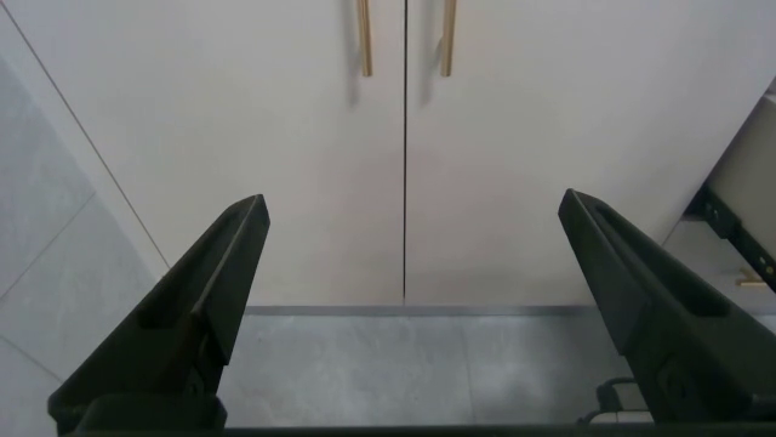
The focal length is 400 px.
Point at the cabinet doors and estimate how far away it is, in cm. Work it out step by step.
Pixel: (521, 158)
Endpoints: (408, 152), (720, 152)
Size in pixels = 720 - 408 = 312 px
True size ~ 36.2 cm
Depth = focal length * true size / size in pixels = 400 * 36.2 / 312 = 46.4 cm
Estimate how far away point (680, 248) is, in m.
0.574
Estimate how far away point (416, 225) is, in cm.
52.9
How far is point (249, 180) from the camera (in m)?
0.469
